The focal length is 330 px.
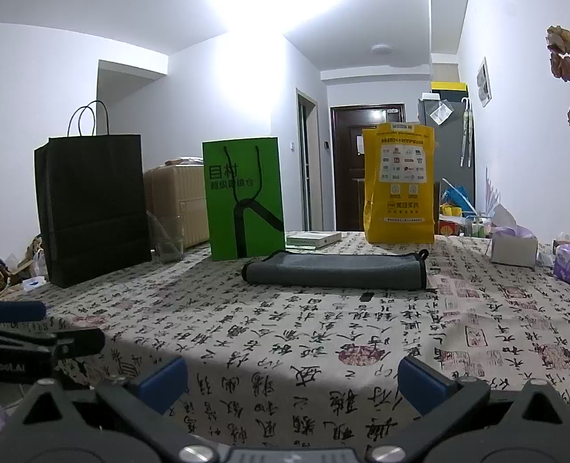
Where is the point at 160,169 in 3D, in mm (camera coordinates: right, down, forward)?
(-327, -173, 816)

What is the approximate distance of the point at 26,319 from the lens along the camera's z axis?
0.218 m

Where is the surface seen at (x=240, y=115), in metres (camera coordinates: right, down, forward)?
(-0.470, -1.237, 3.289)

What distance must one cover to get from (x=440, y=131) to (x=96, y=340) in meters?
3.485

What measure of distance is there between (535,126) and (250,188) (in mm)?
1413

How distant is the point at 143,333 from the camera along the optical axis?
36.2 cm

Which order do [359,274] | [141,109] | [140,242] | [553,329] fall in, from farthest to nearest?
[141,109] > [140,242] > [359,274] > [553,329]

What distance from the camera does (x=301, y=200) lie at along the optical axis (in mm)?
4063

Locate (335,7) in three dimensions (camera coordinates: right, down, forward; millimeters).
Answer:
(483, -2363, 2784)

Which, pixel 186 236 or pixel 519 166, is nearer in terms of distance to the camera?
pixel 186 236

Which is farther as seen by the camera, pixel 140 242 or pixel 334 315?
pixel 140 242

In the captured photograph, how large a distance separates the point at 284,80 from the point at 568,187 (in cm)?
326.8

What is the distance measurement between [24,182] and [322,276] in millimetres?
2741

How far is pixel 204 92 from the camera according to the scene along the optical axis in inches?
133.76

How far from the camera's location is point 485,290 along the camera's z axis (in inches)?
16.99

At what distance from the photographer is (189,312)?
1.399ft

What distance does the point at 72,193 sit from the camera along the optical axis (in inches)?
23.60

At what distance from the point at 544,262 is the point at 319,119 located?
15.046ft

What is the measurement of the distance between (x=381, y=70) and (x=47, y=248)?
5.019m

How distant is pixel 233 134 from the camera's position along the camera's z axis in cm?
333.7

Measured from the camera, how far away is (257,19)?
3.004 meters

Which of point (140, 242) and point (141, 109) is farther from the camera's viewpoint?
point (141, 109)

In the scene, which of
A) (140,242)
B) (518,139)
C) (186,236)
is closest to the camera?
(140,242)
